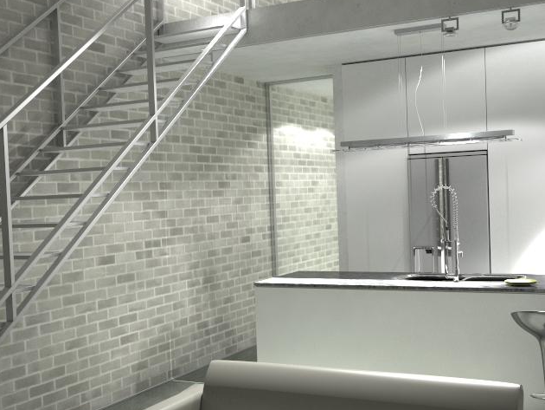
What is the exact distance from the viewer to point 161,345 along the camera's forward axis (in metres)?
6.97

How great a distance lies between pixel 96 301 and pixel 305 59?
315cm

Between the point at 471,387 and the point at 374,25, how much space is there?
10.8 feet

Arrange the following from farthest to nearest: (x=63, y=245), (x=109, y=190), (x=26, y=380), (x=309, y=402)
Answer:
1. (x=109, y=190)
2. (x=63, y=245)
3. (x=26, y=380)
4. (x=309, y=402)

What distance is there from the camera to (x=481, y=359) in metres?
5.49

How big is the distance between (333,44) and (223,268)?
2.60 metres

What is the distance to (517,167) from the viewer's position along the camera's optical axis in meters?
7.18

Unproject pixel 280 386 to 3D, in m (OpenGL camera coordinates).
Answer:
(0.05, -1.02, -4.31)

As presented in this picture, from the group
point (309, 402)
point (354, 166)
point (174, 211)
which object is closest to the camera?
point (309, 402)

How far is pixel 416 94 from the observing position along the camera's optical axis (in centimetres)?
758

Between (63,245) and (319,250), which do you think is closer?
(63,245)

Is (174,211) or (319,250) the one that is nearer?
(174,211)

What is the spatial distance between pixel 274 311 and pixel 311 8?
2518 millimetres

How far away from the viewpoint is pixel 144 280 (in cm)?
677

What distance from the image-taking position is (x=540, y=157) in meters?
7.09

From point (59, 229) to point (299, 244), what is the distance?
4.69 m

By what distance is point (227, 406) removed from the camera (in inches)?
174

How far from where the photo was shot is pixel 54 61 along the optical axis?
579 cm

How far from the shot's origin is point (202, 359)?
7612 mm

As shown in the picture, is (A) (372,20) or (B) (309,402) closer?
(B) (309,402)

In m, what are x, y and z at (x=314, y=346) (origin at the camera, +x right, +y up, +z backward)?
(0.33, -1.12, -6.07)

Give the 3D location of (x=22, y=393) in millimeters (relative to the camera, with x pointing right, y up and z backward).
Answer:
(-1795, -1345, -5405)

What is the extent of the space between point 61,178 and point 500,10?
140 inches
